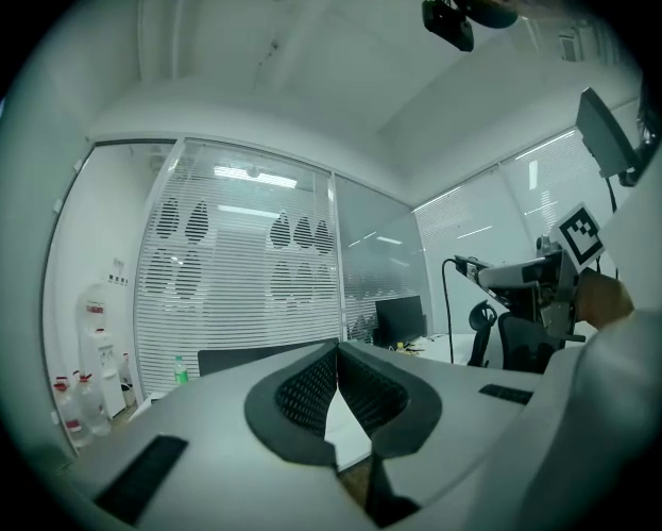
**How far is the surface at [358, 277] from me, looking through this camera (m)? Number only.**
1.235

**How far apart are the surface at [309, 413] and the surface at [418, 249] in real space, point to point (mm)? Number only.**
1993

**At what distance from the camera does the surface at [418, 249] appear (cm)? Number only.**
174.8

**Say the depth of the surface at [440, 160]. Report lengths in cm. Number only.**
151.9

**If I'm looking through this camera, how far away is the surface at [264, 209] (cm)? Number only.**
99.4

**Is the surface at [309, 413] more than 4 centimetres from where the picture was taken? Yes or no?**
yes

